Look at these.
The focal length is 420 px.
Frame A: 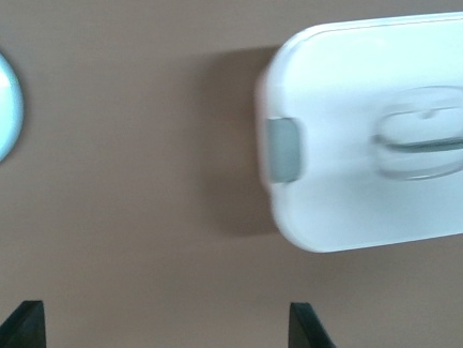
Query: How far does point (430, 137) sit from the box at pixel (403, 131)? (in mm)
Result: 32 millimetres.
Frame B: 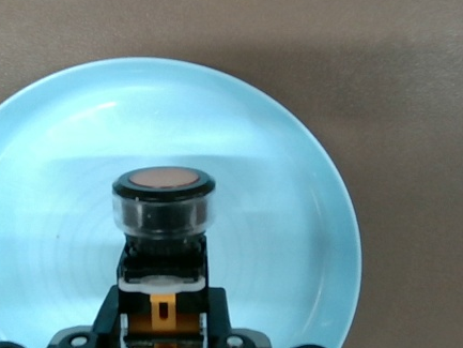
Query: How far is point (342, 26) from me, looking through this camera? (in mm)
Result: 179 millimetres.
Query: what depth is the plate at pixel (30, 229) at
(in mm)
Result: 178 millimetres.
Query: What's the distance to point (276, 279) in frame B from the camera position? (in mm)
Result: 193 millimetres.
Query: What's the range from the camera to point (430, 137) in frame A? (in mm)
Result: 455 millimetres.
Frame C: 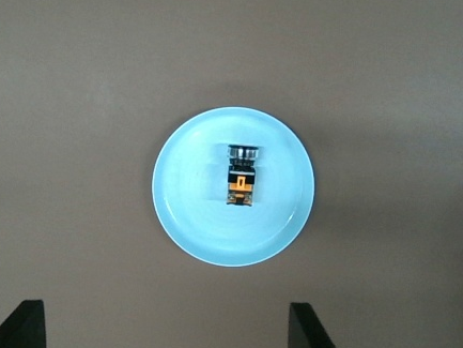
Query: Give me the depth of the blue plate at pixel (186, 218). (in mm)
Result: 494 millimetres.
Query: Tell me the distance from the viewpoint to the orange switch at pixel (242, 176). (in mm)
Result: 462 millimetres.
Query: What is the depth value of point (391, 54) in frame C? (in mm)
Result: 483 millimetres.
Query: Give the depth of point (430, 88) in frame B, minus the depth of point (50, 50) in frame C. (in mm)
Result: -279 millimetres.
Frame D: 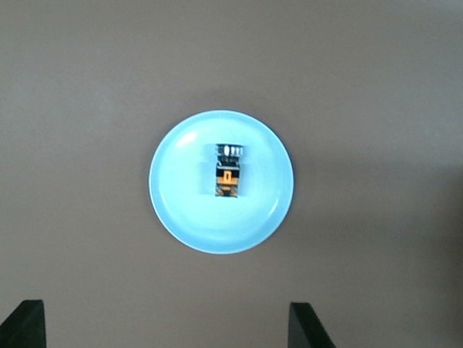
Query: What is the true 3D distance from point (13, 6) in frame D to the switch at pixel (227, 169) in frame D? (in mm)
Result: 363 millimetres.
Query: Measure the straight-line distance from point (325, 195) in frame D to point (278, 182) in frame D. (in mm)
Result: 67 millimetres.
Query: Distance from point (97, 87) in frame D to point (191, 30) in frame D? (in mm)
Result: 145 millimetres.
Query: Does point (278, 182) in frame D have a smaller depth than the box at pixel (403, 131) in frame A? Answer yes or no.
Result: No.
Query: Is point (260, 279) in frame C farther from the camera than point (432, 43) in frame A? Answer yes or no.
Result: Yes.
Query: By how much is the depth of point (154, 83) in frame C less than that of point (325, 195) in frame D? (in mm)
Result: 83 millimetres.
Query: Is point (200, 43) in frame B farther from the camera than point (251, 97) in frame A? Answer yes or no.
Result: No.
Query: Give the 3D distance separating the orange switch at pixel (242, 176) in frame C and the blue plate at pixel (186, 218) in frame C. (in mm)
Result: 88 millimetres.
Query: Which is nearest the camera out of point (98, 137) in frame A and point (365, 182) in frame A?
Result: Point (365, 182) in frame A.
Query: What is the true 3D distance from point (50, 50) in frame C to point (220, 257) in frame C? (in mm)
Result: 317 millimetres.
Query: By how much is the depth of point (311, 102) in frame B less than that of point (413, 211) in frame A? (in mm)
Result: 284 millimetres.
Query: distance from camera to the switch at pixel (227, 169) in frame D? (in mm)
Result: 521 millimetres.
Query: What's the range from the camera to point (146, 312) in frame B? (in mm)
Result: 134 millimetres.
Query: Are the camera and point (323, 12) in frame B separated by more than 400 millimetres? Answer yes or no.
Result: No.
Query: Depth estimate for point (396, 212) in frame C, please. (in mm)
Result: 508 millimetres.
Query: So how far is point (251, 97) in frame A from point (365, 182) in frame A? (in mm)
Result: 194 millimetres.
